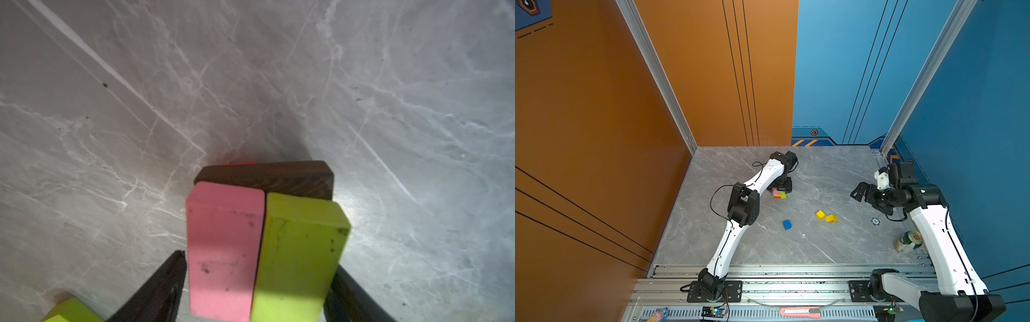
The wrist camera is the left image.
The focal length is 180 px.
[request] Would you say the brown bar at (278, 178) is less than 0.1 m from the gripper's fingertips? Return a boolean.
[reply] true
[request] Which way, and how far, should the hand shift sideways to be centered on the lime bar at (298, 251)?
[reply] 2 cm right
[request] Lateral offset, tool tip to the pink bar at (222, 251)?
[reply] 1 cm left
